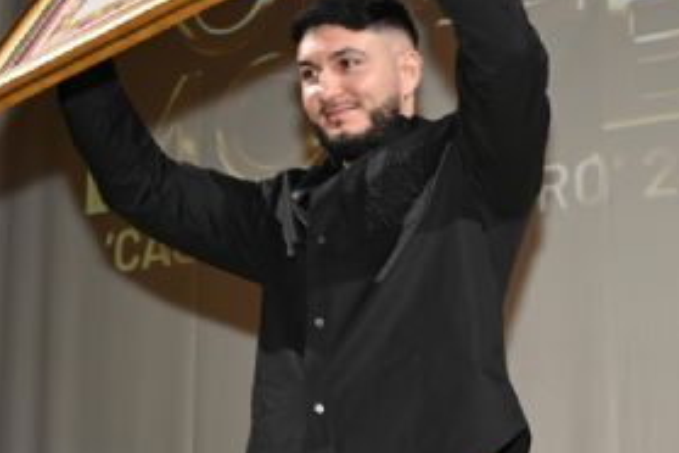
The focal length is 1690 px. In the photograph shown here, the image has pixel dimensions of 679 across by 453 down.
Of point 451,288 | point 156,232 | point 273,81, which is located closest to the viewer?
point 451,288

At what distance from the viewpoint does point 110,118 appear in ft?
9.49

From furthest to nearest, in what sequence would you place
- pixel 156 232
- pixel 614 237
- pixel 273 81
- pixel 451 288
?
pixel 273 81, pixel 614 237, pixel 156 232, pixel 451 288

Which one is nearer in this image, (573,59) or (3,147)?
(573,59)

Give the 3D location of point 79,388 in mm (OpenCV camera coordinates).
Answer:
(-726, 452, 4811)

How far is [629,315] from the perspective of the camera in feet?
12.2

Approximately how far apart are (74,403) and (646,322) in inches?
72.2

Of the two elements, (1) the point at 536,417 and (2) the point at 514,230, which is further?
(1) the point at 536,417

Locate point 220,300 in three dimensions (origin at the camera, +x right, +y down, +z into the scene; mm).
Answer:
(-315, 196, 4531)

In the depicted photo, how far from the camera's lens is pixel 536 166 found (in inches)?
98.2

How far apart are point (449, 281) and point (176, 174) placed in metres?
0.64

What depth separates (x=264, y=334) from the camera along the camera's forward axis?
2640 millimetres

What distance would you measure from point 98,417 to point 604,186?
5.63 ft

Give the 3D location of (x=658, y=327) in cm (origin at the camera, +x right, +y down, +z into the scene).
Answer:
(69, 22, 366)

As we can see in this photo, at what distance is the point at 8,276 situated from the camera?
16.4 feet

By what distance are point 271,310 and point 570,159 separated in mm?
1360

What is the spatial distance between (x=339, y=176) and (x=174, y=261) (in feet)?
6.75

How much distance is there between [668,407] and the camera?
363 cm

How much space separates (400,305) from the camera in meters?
2.47

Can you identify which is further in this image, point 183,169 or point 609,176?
point 609,176

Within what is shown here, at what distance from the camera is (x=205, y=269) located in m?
4.56

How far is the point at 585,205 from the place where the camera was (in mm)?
3802

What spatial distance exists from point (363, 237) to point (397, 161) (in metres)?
0.13
